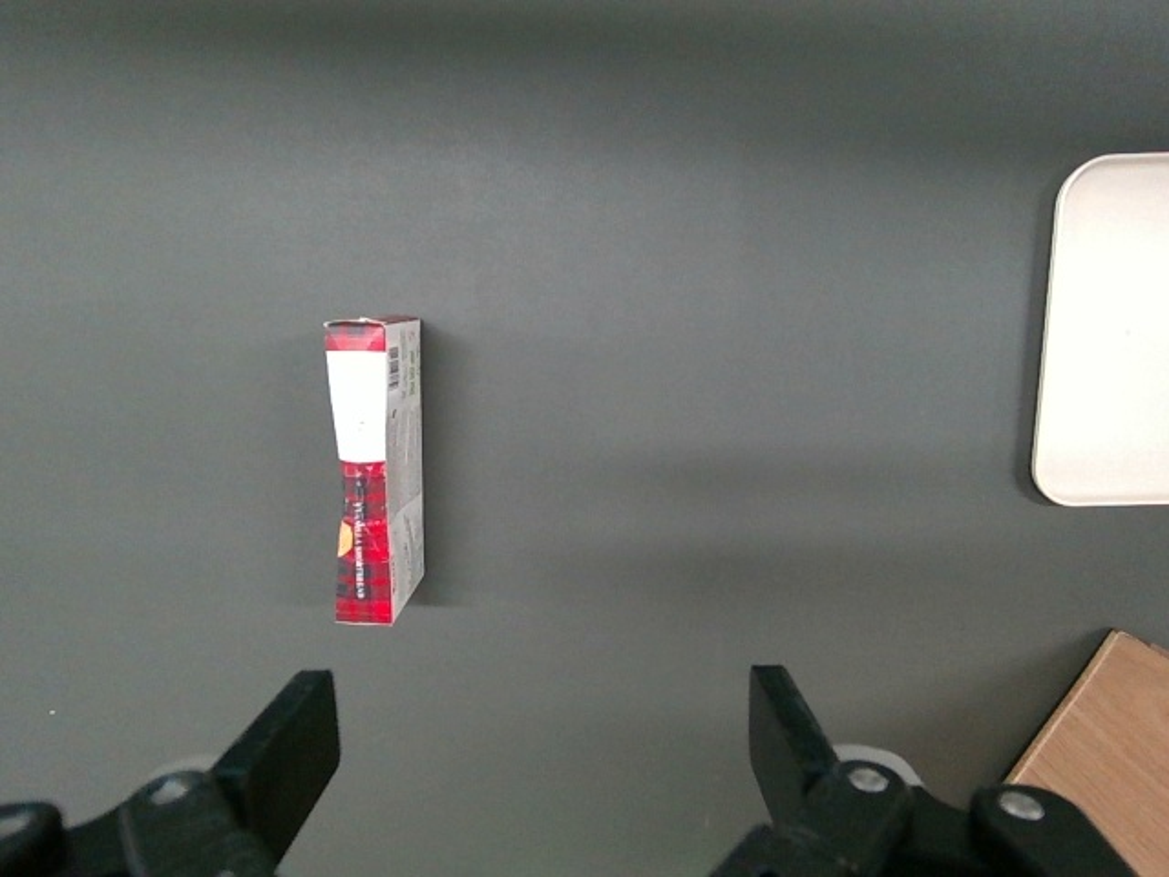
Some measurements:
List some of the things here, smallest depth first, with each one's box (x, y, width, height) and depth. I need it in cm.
red and white box: [325, 316, 99, 309]; 43.7 cm
brown wooden block: [1006, 630, 163, 247]; 54.8 cm
white tray: [1032, 153, 137, 353]; 54.8 cm

